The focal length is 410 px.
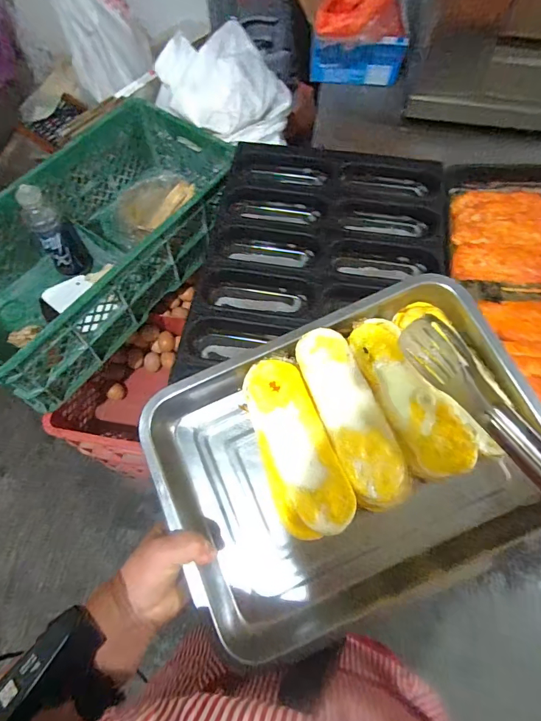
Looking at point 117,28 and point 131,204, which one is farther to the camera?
point 117,28

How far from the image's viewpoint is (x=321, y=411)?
14.32 inches

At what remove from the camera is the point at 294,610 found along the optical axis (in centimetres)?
37.6

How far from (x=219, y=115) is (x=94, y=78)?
0.943 metres

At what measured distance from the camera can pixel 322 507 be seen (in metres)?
0.340

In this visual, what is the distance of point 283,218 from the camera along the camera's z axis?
0.768 meters

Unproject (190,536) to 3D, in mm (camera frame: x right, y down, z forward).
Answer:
(-70, 154, 359)

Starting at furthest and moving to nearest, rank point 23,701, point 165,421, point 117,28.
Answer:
point 117,28 → point 165,421 → point 23,701

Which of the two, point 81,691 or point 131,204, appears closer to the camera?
point 81,691

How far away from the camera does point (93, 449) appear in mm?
938

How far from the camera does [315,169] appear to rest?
2.715 ft

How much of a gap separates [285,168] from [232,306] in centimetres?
33.7

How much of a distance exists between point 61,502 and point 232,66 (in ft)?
4.220

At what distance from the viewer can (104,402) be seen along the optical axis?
3.260 ft

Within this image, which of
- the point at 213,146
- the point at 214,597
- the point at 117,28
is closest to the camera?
the point at 214,597

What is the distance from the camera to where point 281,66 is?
45.28 inches

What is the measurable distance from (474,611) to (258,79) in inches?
59.64

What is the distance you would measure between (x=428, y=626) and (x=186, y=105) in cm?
146.3

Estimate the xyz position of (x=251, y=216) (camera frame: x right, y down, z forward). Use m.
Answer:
(-0.036, -0.264, 0.753)

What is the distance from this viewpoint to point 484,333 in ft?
1.295

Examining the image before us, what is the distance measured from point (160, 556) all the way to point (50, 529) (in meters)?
1.122

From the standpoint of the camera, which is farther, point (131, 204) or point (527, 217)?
point (131, 204)

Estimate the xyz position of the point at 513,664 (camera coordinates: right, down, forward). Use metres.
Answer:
(0.649, 0.810, 1.095)
